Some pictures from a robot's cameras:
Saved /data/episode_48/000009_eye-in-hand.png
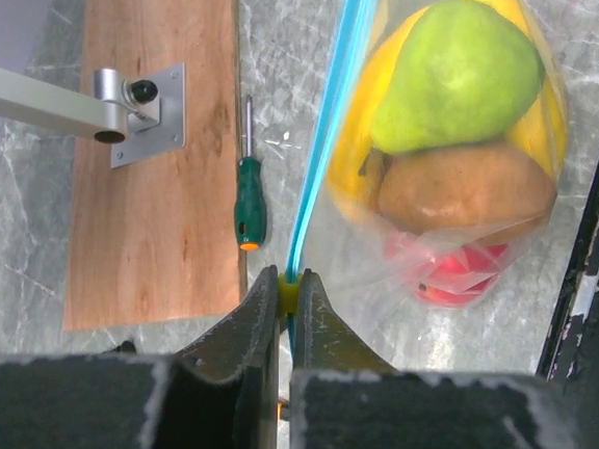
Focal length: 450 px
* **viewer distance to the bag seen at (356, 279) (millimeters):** 365
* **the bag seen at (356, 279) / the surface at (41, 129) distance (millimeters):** 478
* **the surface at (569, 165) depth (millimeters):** 315
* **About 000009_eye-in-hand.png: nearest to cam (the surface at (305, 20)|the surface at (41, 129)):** surface at (305, 20)
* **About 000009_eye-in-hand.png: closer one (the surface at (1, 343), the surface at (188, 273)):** surface at (188, 273)
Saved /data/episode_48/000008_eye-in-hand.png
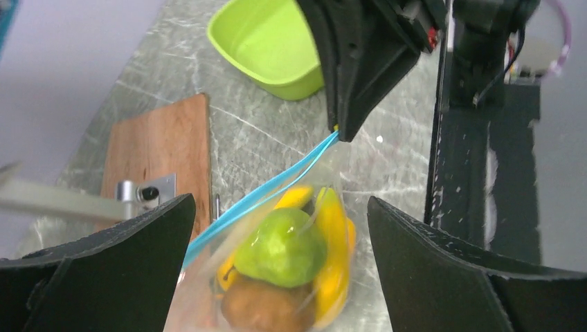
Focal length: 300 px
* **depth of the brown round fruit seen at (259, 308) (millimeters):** 265
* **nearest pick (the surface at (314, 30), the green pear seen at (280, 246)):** surface at (314, 30)
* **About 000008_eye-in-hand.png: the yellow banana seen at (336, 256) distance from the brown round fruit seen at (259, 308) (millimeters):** 88
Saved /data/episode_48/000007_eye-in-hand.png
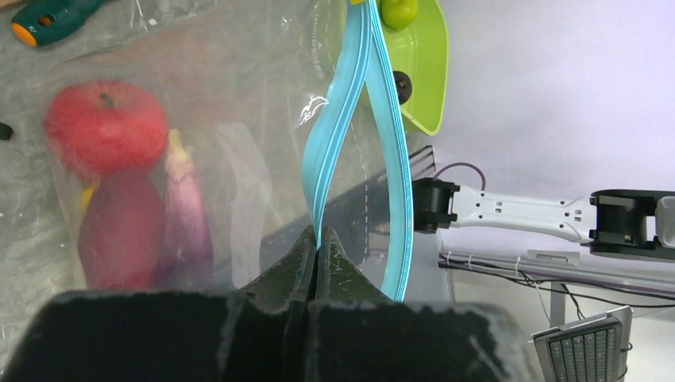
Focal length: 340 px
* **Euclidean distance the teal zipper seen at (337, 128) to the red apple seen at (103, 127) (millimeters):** 245
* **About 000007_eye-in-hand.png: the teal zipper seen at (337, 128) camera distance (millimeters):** 129
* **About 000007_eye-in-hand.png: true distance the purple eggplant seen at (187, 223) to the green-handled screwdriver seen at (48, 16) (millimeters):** 192
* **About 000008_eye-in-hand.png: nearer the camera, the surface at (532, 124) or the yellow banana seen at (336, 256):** yellow banana seen at (336, 256)
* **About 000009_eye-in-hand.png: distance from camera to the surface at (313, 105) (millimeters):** 420
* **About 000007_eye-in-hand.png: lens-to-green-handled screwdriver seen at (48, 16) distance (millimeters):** 247
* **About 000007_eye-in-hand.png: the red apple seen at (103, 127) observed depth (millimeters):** 279
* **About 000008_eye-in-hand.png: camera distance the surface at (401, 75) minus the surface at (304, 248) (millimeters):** -49
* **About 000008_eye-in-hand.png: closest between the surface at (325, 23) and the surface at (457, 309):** surface at (457, 309)
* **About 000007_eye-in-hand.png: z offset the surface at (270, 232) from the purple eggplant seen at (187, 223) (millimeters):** 102
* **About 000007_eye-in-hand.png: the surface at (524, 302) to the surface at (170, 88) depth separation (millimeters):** 527
